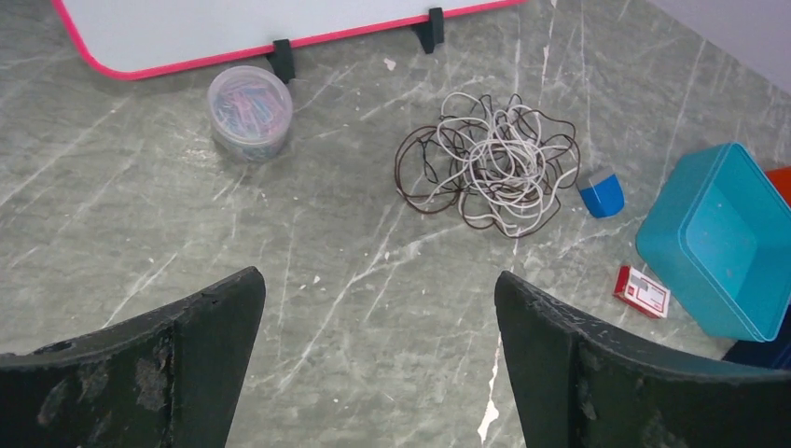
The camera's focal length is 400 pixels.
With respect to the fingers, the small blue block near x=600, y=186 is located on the right.
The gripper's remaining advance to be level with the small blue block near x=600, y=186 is 24.0 cm.
